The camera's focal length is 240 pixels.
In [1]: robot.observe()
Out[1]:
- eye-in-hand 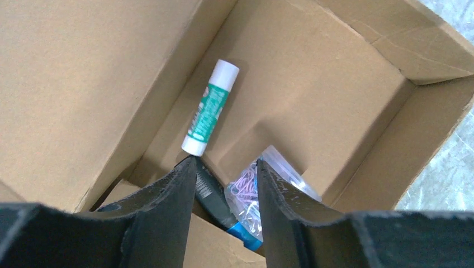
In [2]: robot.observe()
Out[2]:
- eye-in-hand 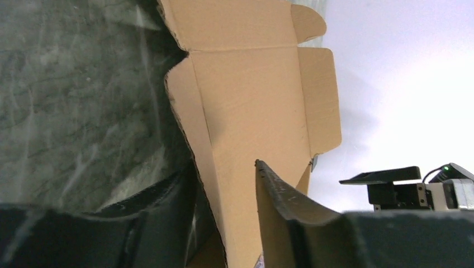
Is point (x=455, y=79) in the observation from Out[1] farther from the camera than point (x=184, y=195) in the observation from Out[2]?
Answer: yes
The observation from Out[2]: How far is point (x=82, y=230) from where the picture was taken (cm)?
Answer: 4.0
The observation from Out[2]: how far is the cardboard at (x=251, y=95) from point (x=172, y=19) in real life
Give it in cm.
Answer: 10.0
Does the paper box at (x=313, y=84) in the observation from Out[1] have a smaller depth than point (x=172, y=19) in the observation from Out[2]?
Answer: no
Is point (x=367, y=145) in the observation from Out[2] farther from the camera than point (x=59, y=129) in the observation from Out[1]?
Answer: yes
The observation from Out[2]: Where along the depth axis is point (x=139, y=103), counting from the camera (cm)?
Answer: 14.4
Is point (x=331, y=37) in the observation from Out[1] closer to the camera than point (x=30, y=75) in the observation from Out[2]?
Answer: no
